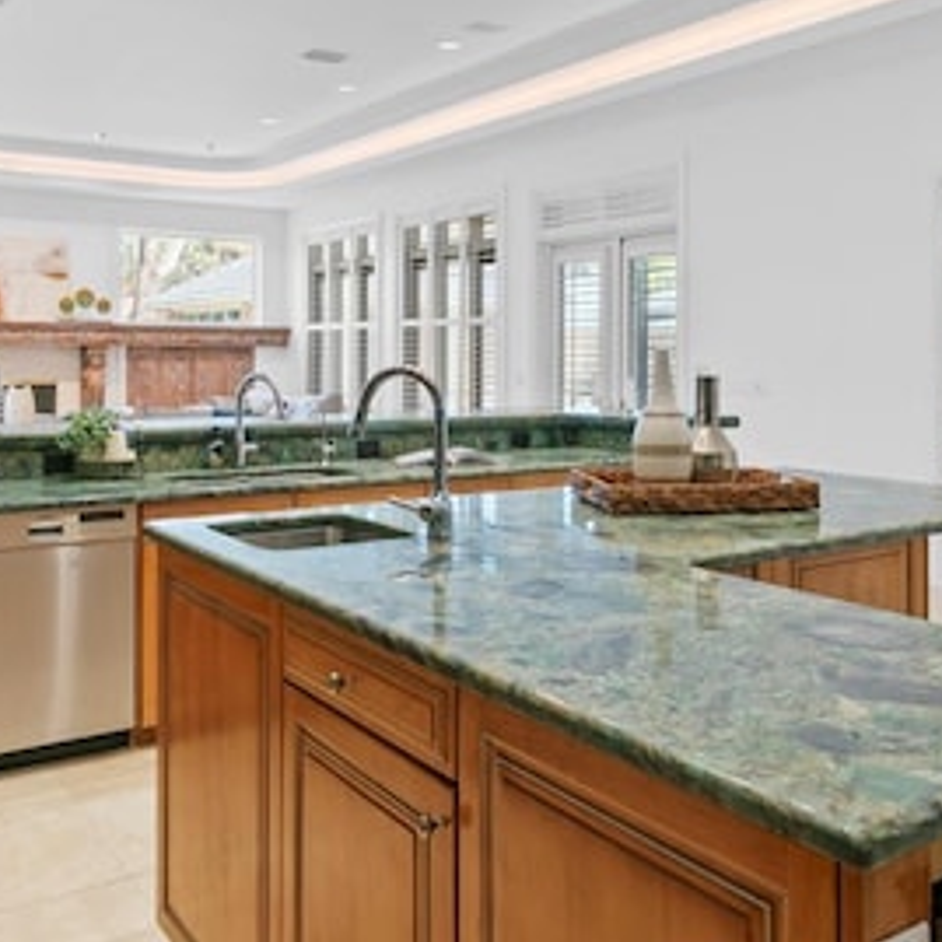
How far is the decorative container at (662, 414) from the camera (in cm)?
295.1
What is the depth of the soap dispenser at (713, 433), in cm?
298.5
